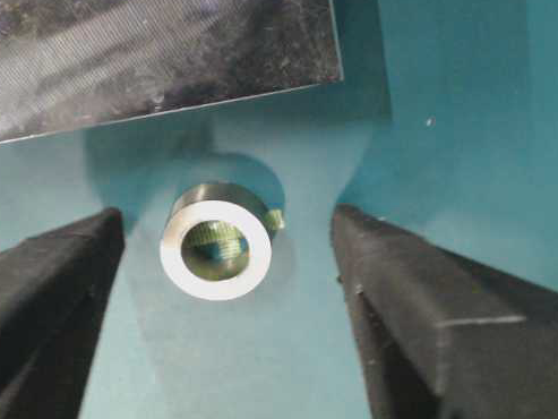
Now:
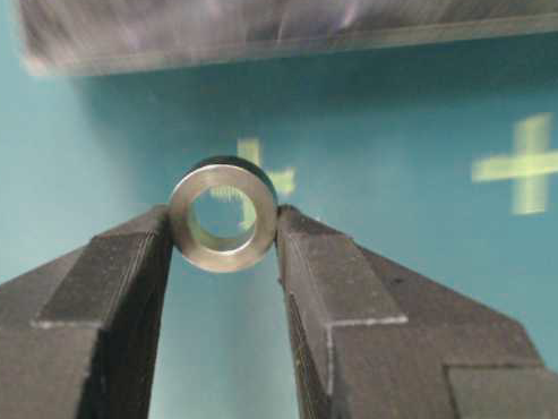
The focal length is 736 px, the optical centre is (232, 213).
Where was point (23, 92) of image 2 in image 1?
out of view
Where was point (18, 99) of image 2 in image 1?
out of view
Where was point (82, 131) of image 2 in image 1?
out of view
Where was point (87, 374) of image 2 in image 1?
on the gripper
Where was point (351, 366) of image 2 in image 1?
on the gripper
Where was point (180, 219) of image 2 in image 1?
moved
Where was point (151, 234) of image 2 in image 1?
on the gripper
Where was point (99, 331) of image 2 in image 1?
on the gripper
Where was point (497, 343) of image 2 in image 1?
on the gripper
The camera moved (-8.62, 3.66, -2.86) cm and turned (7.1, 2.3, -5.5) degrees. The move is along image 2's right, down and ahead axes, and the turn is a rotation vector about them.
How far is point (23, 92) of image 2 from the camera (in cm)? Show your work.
Same point in image 1: out of view, so can't triangulate
Depth: about 20.0 cm
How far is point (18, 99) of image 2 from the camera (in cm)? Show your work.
Same point in image 1: out of view, so can't triangulate
Depth: about 20.1 cm
